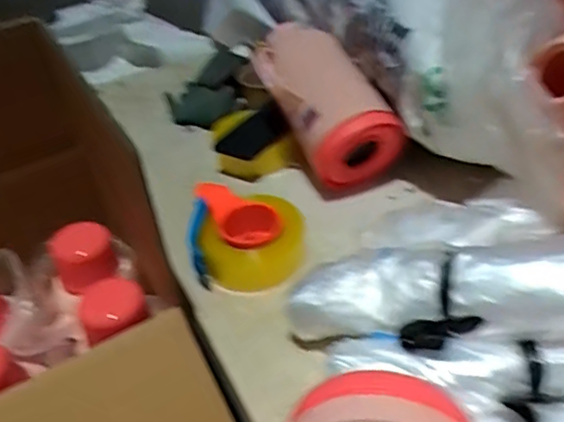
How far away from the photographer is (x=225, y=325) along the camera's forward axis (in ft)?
2.074

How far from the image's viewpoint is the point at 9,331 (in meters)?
0.657

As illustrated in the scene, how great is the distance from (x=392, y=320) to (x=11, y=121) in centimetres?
62.4

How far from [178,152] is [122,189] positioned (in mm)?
282

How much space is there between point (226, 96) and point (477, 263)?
545mm

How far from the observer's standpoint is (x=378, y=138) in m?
0.733

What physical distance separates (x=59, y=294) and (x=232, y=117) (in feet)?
1.162

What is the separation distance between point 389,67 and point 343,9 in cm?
14.5

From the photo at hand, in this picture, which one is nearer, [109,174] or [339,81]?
[339,81]

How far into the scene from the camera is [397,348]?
513 millimetres

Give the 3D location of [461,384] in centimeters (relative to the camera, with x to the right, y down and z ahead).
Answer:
(15.6, 15.1, 48.3)

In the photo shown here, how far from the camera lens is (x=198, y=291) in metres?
0.651

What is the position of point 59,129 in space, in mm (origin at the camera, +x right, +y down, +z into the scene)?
(-352, -129, 876)

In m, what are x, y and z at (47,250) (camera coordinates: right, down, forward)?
(-0.303, 0.051, 0.718)

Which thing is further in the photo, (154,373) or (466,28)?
(466,28)

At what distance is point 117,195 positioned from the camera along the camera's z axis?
44.13 inches

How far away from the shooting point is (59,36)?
2.951ft

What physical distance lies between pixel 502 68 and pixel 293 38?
0.994 ft

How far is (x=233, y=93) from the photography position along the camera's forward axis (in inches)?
36.09

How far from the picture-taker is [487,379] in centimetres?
47.9

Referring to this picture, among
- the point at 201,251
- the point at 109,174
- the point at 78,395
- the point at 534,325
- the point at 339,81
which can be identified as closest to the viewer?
the point at 534,325

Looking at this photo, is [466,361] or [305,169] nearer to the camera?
[466,361]

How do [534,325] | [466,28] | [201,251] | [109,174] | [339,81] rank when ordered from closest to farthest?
[534,325]
[466,28]
[201,251]
[339,81]
[109,174]
